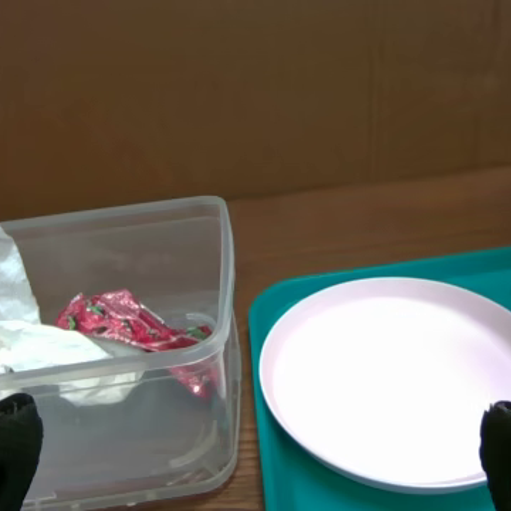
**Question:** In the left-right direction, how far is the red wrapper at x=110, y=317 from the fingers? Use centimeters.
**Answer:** Left: 11.8 cm

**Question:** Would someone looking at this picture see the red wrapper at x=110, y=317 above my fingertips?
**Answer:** Yes

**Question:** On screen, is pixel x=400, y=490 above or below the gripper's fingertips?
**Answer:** Below

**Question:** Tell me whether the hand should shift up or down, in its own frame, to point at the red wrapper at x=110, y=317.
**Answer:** Down

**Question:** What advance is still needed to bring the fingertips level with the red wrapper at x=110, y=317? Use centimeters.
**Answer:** 22.6 cm

